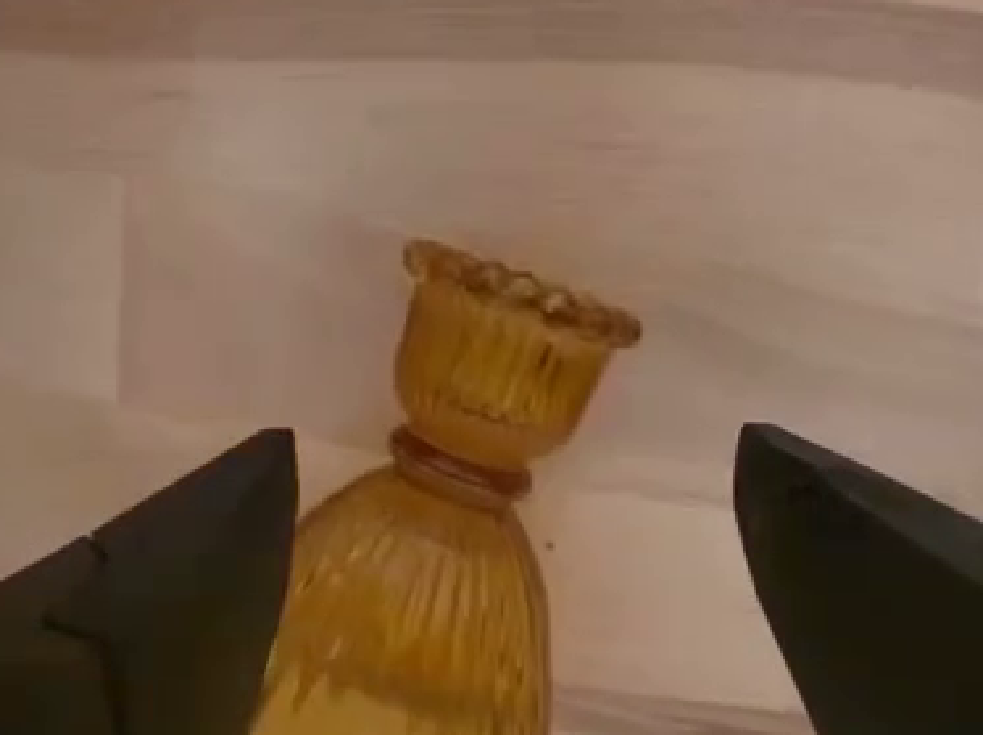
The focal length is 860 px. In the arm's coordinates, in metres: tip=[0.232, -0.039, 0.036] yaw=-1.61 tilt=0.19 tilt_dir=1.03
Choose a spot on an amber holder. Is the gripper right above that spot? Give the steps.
Amber holder: at (449, 525)
Going straight down, the gripper lands at: (536, 391)
Error right in the picture ≈ -0.013 m
Error up in the picture ≈ -0.023 m
Picture right, in the arm's axes = (cos(yaw), sin(yaw)) = (cos(-1.61), sin(-1.61)) = (-0.039, -0.999)
Picture up, in the arm's axes = (-sin(yaw), cos(yaw)) = (0.999, -0.039)
Move = error right * picture right + error up * picture up = -0.013 * (-0.039, -0.999) + (-0.023) * (0.999, -0.039) = (-0.022, 0.014) m
Target = tip + move = (0.232, -0.039) + (-0.022, 0.014) = (0.210, -0.025) m
Length of the move = sqrt((-0.022)^2 + 0.014^2) = 0.026 m
Lined up (within 0.02 m)? 0.026 >= 0.02, so no
